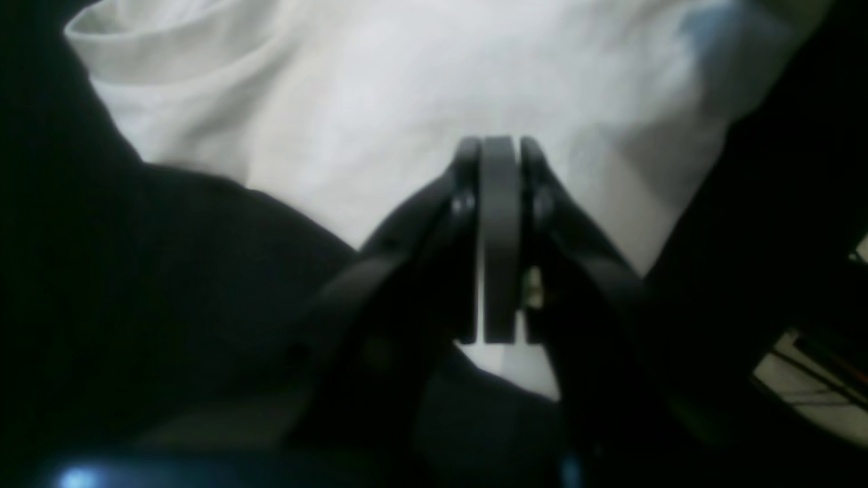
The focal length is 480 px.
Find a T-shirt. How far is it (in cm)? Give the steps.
Position in the image: (467, 28)
Opposite edges: (86, 69), (778, 69)
Size in the image = 778 - 86 = 692 px
Actual size ~ 31.4 cm
Distance = focal length * actual size / size in the image = 480 * 31.4 / 692 = 21.8 cm
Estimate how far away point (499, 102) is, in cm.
20.0
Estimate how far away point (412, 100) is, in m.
0.208
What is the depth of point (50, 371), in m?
0.250
